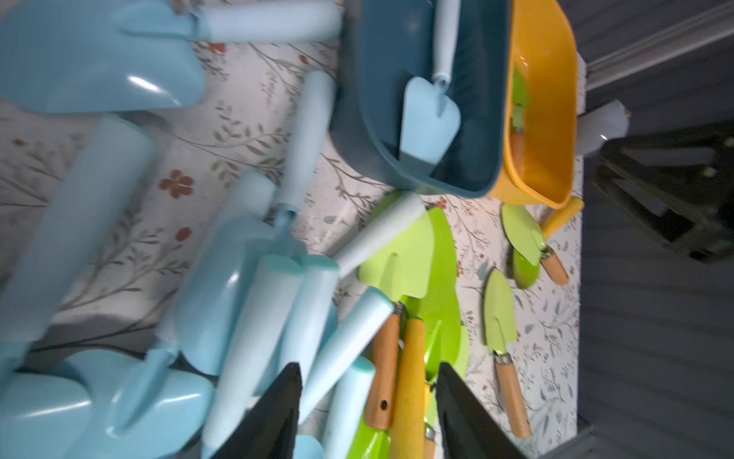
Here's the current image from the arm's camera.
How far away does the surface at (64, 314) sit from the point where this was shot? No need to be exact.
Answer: The depth is 0.13 metres.
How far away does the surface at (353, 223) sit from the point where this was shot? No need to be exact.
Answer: The depth is 0.23 metres.
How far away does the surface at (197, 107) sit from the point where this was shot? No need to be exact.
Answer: The depth is 0.17 metres.
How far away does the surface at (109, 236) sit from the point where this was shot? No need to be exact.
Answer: The depth is 0.14 metres.
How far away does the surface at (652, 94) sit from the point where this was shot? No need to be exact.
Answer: The depth is 0.53 metres.
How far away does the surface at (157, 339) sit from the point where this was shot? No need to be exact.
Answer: The depth is 0.13 metres.
